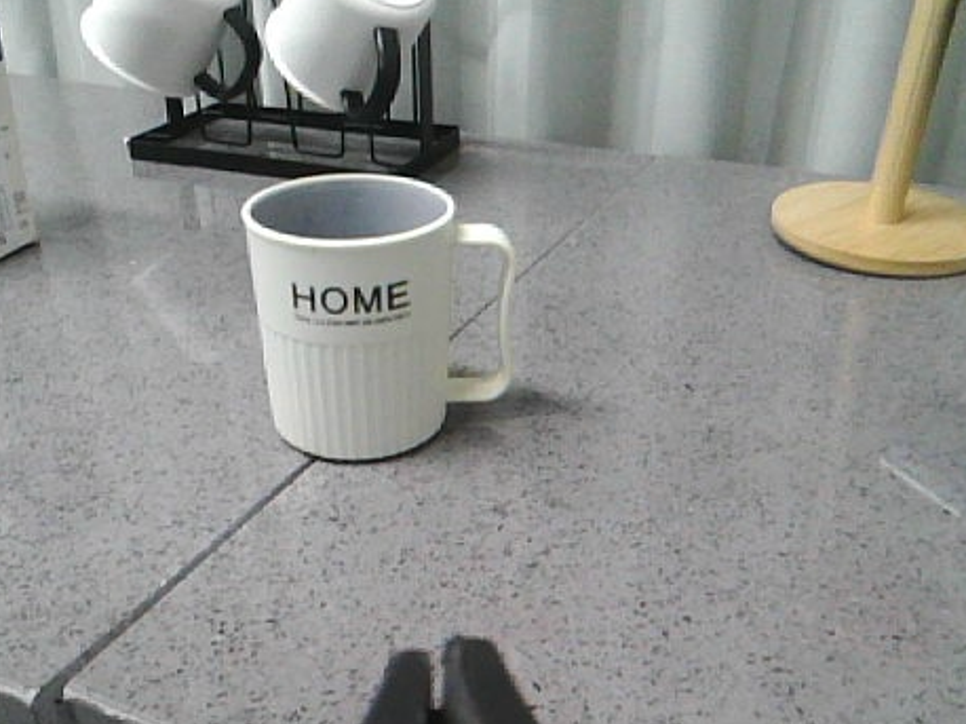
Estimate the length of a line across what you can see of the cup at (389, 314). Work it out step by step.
Real span ≈ 11.6 cm
Edges: (369, 175), (409, 448)
Span in the image = sqrt((409 - 369)^2 + (448 - 175)^2) = 276 px
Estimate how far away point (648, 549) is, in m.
0.37
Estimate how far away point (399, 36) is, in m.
0.65
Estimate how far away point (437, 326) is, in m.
0.41
